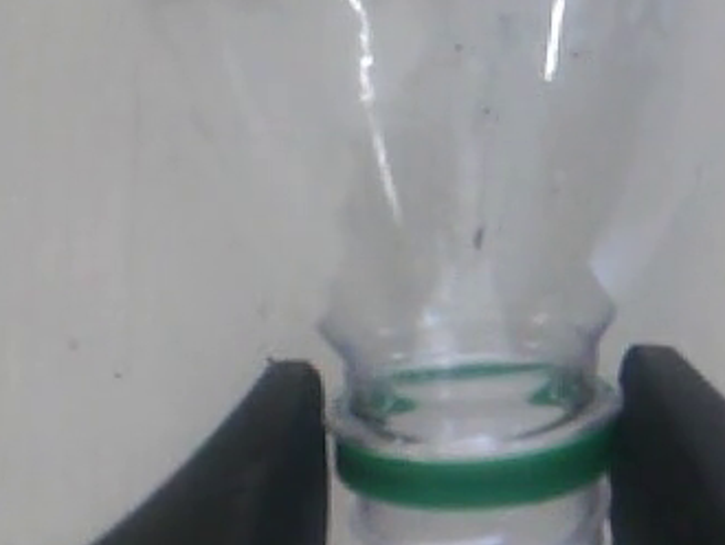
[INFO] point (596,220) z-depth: 0.131 m.
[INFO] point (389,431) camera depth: 0.114 m.
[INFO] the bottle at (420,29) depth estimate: 0.128 m.
